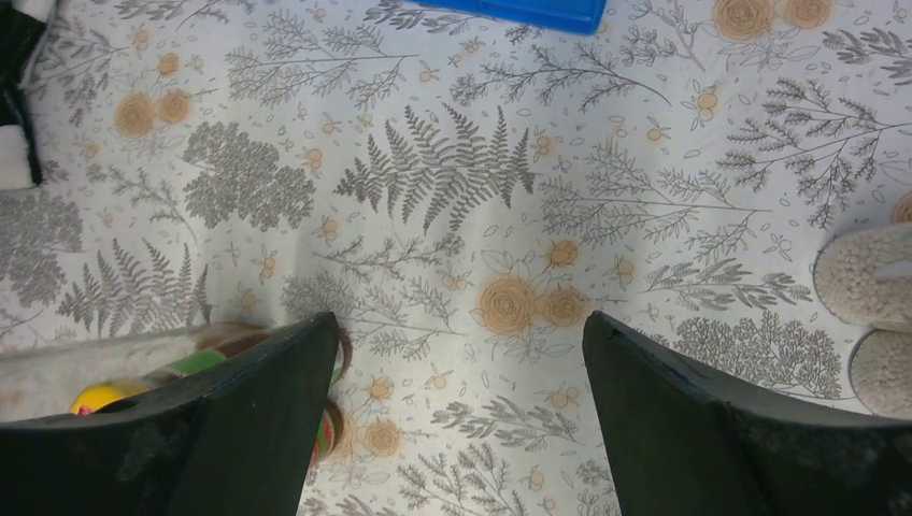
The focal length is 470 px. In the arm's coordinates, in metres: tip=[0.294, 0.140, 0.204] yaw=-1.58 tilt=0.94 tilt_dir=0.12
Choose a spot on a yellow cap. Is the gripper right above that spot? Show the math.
Yellow cap: at (105, 389)
Spot straight below the gripper: (509, 300)
Error right in the picture ≈ -0.148 m
Error up in the picture ≈ -0.030 m
Picture right, in the arm's axes = (cos(yaw), sin(yaw)) = (cos(-1.58), sin(-1.58)) = (-0.009, -1.000)
Picture up, in the arm's axes = (-sin(yaw), cos(yaw)) = (1.000, -0.009)
Move = error right · picture right + error up · picture up = -0.148 · (-0.009, -1.000) + (-0.030) · (1.000, -0.009) = (-0.029, 0.148) m
New position = tip + move = (0.294, 0.140) + (-0.029, 0.148) = (0.265, 0.288) m
Length of the move = √((-0.029)² + 0.148²) = 0.151 m
Lined up (within 0.02 m)? 0.151 ≥ 0.02, so no
